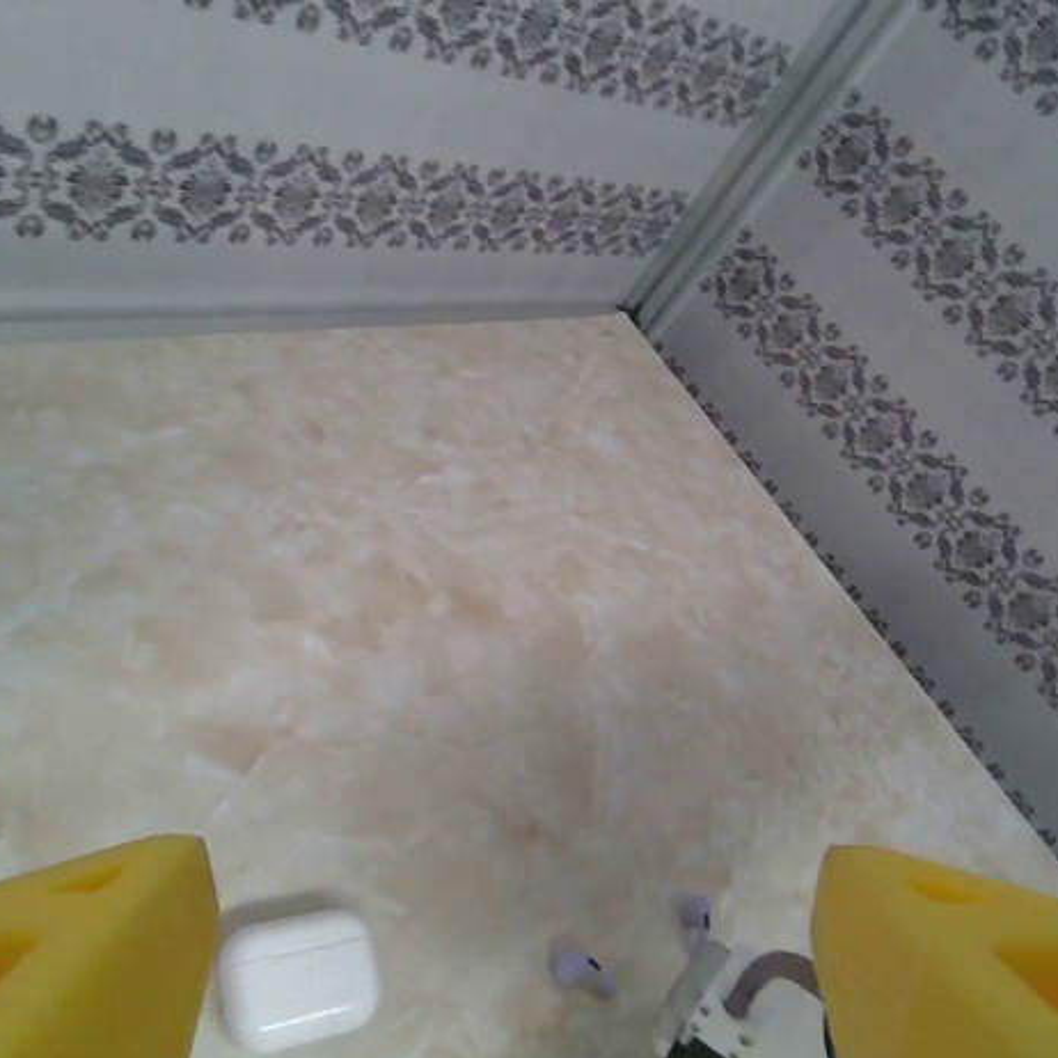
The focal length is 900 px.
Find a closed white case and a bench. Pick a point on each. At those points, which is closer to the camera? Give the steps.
Closed white case: pixel (298, 981), depth ≈ 33.2 cm
Bench: pixel (365, 573), depth ≈ 48.6 cm
Comparison: 33.2 < 48.6
Closer: closed white case
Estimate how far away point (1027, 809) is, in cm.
70.4
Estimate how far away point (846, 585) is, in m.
0.778
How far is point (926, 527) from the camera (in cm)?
72.0
